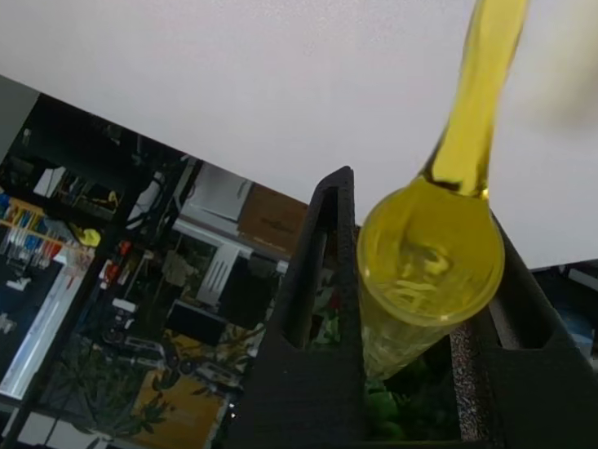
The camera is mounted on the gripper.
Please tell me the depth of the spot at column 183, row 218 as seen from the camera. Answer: About 2760 millimetres.
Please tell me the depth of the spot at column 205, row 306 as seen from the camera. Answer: About 2800 millimetres.
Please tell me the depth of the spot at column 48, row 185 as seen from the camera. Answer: About 2358 millimetres.
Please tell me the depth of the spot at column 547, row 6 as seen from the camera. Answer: About 152 millimetres.
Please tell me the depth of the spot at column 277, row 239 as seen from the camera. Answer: About 2463 millimetres.
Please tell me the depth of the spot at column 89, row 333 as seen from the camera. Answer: About 2550 millimetres.
